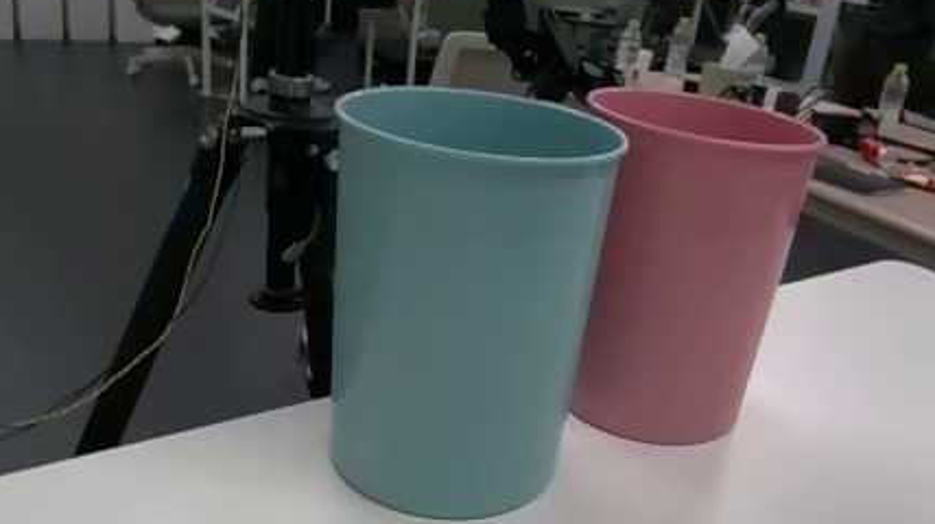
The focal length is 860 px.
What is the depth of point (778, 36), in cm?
764.5
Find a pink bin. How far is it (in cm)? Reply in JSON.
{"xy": [700, 228], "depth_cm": 54.2}
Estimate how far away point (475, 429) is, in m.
0.486
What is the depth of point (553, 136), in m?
0.544
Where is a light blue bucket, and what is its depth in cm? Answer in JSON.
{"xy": [466, 263], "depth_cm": 43.5}
